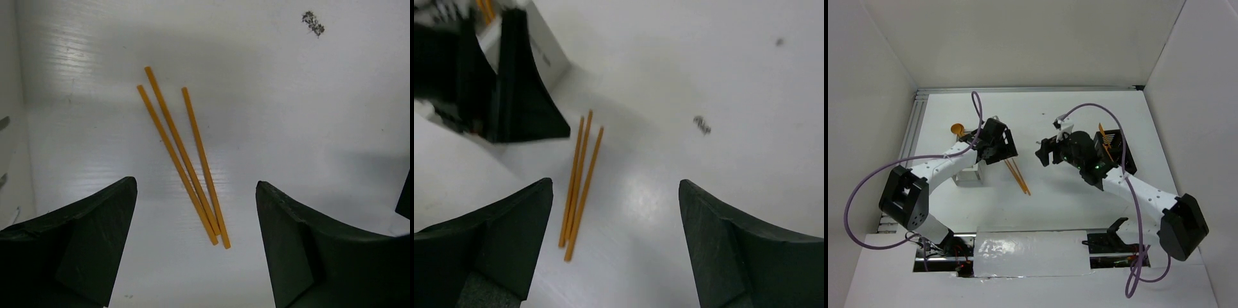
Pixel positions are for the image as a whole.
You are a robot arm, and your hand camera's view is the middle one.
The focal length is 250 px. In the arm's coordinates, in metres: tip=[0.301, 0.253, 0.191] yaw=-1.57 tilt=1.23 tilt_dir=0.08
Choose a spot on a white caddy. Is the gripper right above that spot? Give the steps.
White caddy: pixel (539, 45)
Where the gripper would land: (652, 215)
Error right in the image: about -0.141 m
Error up in the image: about 0.224 m
Image right, in the arm's axes = (cos(yaw), sin(yaw)) = (cos(-1.57), sin(-1.57)) = (0.001, -1.000)
Image up, in the arm's axes = (-sin(yaw), cos(yaw)) = (1.000, 0.001)
Move = error right * image right + error up * image up = -0.141 * (0.001, -1.000) + 0.224 * (1.000, 0.001) = (0.224, 0.141) m
Target = tip + move = (0.301, 0.253) + (0.224, 0.141) = (0.525, 0.394) m
Distance to move = sqrt(0.224^2 + 0.141^2) = 0.265 m
Lined up (within 0.02 m)? 0.265 >= 0.02, so no
